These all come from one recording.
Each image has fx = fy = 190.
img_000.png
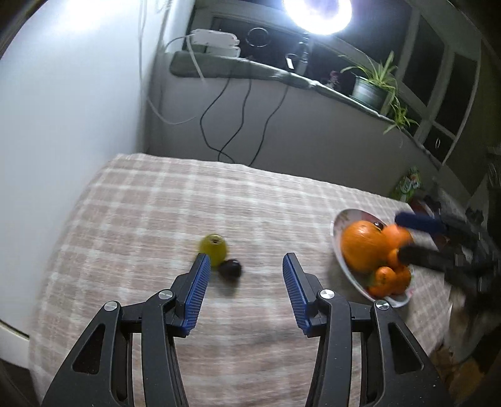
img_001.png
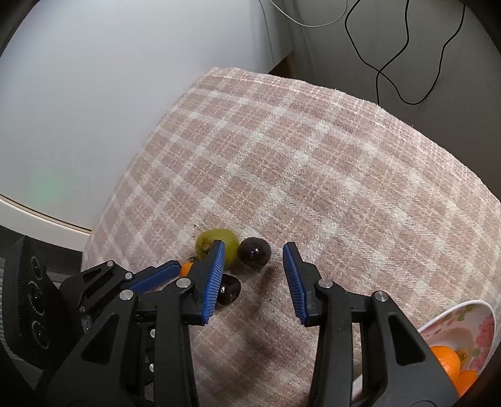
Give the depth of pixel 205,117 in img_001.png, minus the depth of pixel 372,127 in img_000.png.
-37.2cm

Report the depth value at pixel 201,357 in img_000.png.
Roughly 12.3cm

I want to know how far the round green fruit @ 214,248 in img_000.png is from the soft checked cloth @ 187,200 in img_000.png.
Roughly 9.9cm

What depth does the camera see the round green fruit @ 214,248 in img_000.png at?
Roughly 18.4cm

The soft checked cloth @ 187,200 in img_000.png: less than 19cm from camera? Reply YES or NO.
NO

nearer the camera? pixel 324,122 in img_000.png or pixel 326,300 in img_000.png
Pixel 326,300 in img_000.png

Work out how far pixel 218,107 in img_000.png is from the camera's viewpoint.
Roughly 49.7cm

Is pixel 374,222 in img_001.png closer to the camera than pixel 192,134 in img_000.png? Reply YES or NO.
YES

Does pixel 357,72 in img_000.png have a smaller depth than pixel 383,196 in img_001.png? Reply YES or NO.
NO

